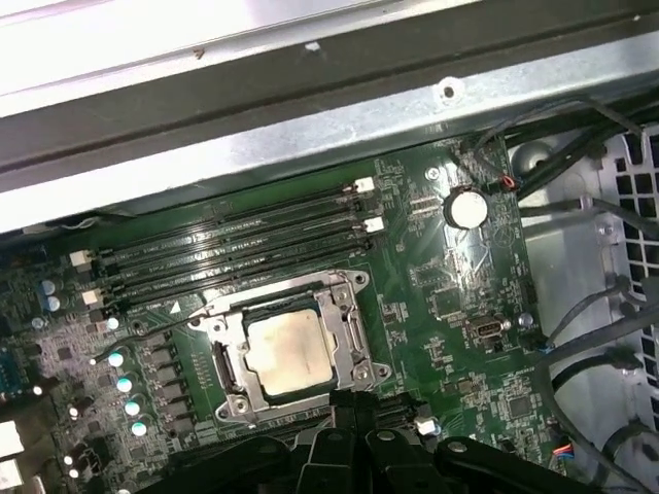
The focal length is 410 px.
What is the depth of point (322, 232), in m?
0.225
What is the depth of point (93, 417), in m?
0.232
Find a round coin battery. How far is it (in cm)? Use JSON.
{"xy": [465, 209], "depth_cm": 22.4}
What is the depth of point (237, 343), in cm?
22.4
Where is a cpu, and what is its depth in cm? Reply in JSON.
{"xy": [287, 350], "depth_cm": 22.5}
